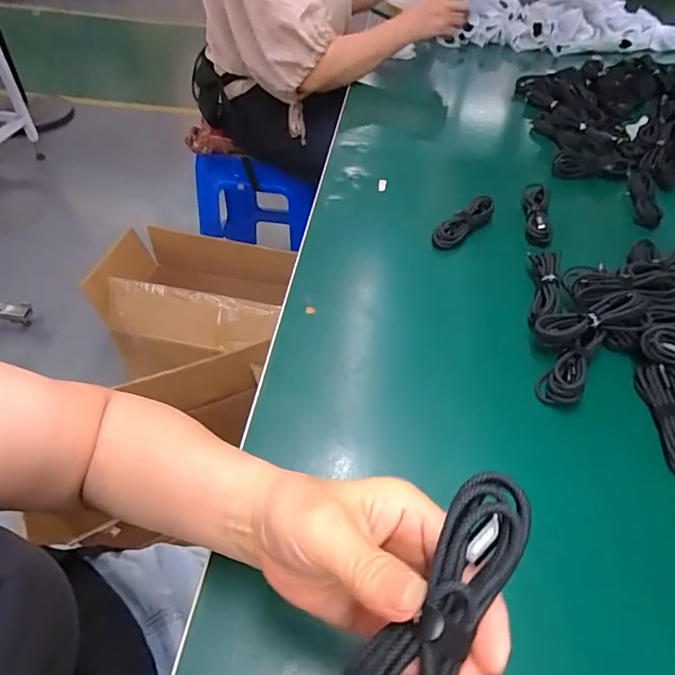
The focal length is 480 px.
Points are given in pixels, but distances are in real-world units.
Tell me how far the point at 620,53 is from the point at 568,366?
1.08 m

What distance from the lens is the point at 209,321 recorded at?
1.03 m

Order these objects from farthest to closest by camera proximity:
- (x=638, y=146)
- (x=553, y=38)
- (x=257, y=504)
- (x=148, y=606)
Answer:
(x=553, y=38) > (x=638, y=146) > (x=148, y=606) > (x=257, y=504)

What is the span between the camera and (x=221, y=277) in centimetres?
121.6

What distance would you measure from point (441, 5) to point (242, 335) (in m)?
0.77

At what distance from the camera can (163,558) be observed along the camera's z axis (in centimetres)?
50.3

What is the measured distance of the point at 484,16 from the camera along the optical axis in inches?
43.52

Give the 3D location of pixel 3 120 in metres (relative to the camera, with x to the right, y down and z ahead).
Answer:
(-1.492, -0.969, 2.139)

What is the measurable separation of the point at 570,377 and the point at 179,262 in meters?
1.03

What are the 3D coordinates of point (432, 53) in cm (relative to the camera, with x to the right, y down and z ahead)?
(21.7, -64.8, 109.3)

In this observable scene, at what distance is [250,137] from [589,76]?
27.15 inches

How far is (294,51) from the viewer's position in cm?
82.3

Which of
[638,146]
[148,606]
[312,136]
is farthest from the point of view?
[312,136]

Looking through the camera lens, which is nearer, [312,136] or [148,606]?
[148,606]

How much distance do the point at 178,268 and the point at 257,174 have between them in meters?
0.32

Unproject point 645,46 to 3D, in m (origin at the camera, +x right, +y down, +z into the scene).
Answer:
(0.724, -0.684, 1.127)

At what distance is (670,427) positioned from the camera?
0.40 meters

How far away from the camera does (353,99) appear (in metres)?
0.92

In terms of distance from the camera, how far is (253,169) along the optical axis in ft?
3.74

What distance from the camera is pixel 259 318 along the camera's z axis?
1025 millimetres

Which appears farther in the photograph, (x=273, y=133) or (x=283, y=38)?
(x=273, y=133)

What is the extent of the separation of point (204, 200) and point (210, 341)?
46.3cm

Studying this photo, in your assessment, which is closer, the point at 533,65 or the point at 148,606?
the point at 148,606
